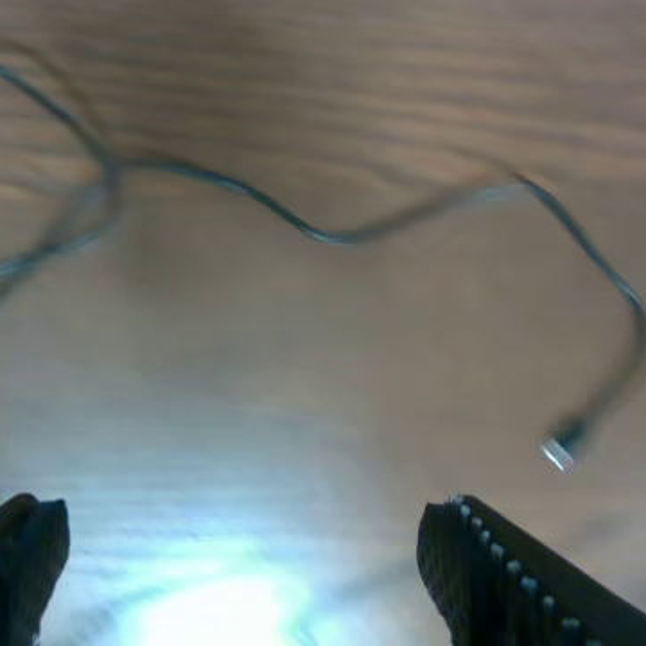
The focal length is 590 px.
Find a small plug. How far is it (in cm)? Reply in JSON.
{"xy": [562, 445], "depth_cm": 30.5}
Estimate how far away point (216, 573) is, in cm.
27.9
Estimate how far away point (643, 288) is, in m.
0.31
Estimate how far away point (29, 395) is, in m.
0.27
